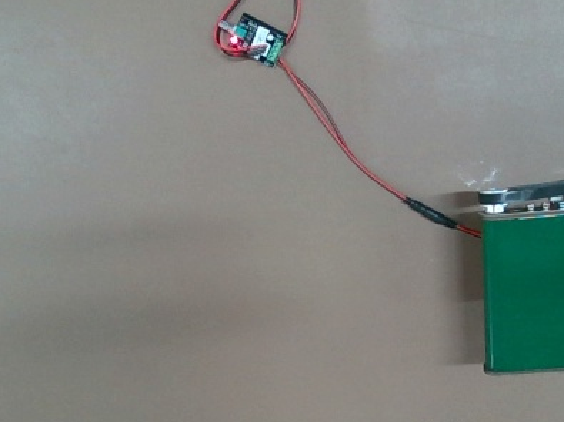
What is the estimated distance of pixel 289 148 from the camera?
569 millimetres

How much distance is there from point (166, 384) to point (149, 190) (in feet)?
0.721

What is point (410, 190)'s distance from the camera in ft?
1.856

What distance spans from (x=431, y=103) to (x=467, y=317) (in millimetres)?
229

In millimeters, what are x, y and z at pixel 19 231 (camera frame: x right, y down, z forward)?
(-284, 23, 606)

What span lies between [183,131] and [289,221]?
0.468 ft

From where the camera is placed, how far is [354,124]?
56.0 cm

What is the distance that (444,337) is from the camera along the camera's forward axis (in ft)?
1.925

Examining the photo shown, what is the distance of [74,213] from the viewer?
597 millimetres

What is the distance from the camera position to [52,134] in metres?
0.586

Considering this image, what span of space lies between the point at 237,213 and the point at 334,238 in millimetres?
105

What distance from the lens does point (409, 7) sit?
538mm

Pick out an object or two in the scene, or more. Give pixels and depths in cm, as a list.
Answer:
- small circuit board [256, 34]: 54.4 cm

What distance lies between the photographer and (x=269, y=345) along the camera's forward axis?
1.980 ft

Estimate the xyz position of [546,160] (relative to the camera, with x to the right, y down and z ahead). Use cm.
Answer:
(26.7, -5.1, 55.0)

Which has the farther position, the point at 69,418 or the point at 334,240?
the point at 69,418

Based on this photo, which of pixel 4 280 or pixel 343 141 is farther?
pixel 4 280

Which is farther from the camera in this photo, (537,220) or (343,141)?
(343,141)
